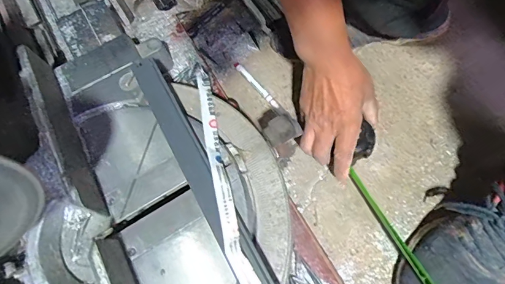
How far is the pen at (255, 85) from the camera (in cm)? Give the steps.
Opposite edges: (235, 63), (278, 108)
Actual span across the view ≈ 10.0 cm
Apparent span = √((278 − 235)² + (108 − 63)²) = 62 px
Focal length ≈ 380 px
Depth = focal length × actual span ÷ apparent span = 380 × 10.0 ÷ 62 = 61.3 cm
